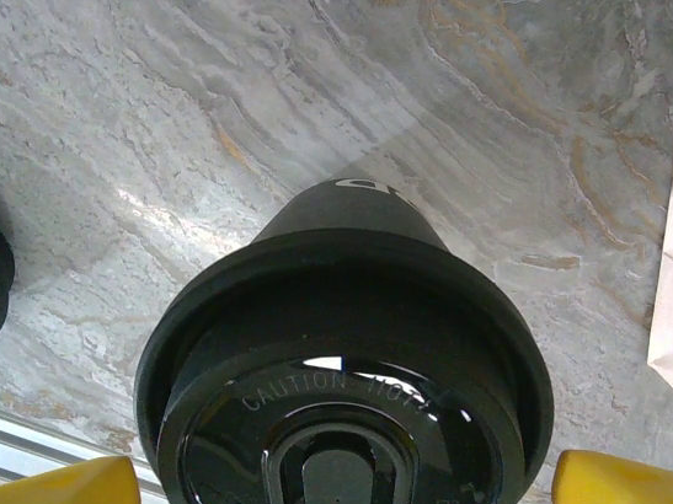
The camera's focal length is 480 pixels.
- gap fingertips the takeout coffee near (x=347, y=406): 2.0 cm.
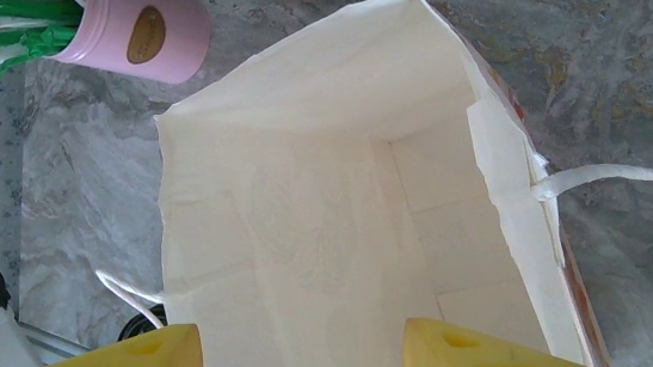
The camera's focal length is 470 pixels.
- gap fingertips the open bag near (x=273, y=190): 16.2 cm.
